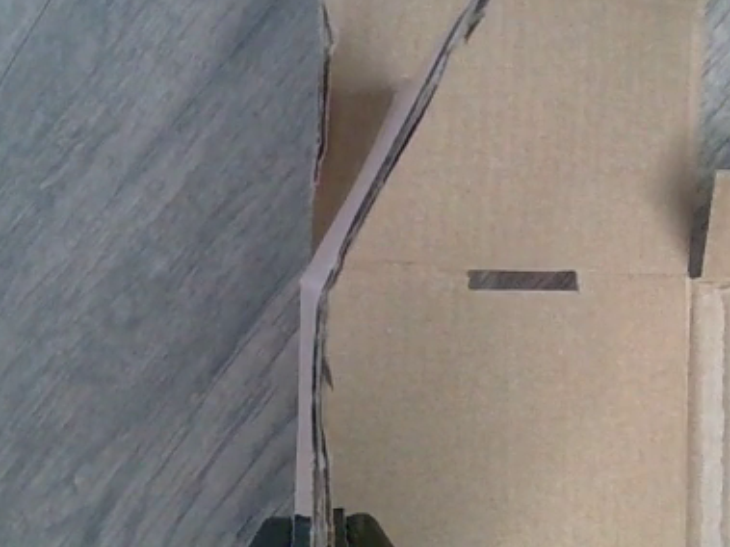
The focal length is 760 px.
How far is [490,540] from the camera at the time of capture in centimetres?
15.2

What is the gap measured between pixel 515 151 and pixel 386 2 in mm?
39

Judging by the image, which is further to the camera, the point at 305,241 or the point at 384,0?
the point at 305,241

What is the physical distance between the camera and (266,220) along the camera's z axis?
228 millimetres

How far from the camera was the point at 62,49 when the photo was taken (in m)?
0.259

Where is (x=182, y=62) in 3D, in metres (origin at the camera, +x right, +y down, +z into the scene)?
(-0.060, -0.069, 0.243)

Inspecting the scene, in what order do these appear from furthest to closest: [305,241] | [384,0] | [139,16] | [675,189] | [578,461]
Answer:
[139,16] → [305,241] → [675,189] → [578,461] → [384,0]

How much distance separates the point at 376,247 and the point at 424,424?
3.5 centimetres

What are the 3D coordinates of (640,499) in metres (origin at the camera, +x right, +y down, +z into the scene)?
(0.064, 0.053, 0.178)

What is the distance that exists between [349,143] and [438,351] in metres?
0.042

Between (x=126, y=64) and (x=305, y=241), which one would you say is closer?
(x=305, y=241)

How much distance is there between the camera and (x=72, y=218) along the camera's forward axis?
252 mm

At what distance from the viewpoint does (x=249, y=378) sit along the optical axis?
0.226m

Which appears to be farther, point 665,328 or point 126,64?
point 126,64

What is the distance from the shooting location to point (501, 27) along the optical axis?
148mm

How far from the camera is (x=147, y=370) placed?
237 mm

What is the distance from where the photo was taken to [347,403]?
0.437 ft

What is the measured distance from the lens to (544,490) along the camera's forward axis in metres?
0.160

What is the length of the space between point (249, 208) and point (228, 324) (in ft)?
0.118

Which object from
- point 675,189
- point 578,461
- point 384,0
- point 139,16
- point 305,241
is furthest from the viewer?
point 139,16

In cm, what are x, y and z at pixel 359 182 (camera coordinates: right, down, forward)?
(-0.1, -1.6, 13.3)

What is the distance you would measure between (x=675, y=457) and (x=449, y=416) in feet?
0.235
